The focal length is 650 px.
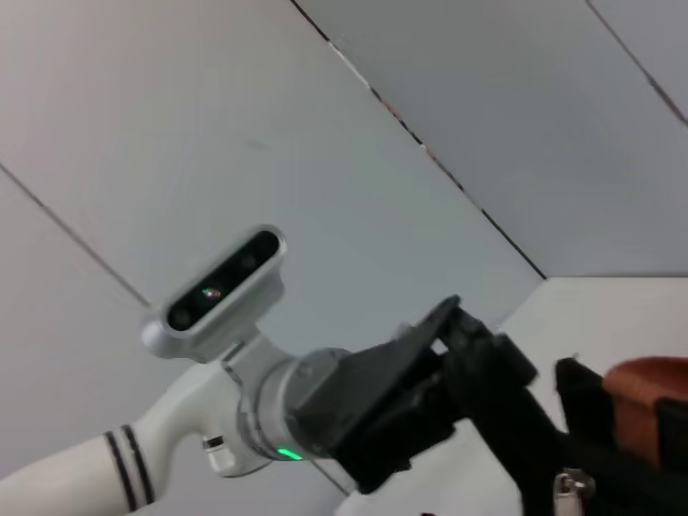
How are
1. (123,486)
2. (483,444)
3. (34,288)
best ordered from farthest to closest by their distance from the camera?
(34,288) > (483,444) > (123,486)

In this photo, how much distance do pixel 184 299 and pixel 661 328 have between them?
0.505 meters

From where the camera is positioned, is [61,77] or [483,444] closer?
[483,444]

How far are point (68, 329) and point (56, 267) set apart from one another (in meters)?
0.079

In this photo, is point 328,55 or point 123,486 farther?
point 328,55

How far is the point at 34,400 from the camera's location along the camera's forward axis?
0.806 metres

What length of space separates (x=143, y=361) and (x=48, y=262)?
168 mm

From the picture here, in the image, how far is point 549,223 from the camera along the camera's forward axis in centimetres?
80.9

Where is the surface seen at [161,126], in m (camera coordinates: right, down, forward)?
(-0.243, -0.171, 0.839)

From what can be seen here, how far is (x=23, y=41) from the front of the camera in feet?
2.625

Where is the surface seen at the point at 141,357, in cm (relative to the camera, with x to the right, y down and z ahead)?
(-26.7, 12.5, 83.4)

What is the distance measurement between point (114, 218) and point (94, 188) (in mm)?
44

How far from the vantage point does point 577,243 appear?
2.612 feet

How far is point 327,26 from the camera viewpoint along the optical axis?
0.871 m

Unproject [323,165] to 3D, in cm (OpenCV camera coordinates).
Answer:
(-3.9, -12.9, 88.8)

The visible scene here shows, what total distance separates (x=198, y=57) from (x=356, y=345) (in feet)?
1.429

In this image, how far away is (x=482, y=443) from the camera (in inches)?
27.97

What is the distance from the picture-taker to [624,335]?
672 mm

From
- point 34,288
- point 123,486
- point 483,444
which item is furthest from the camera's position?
point 34,288

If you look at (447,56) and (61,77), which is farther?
(61,77)

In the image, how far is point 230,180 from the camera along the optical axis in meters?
0.859

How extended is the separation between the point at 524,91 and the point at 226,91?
0.396 m

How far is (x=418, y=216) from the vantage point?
0.919 metres
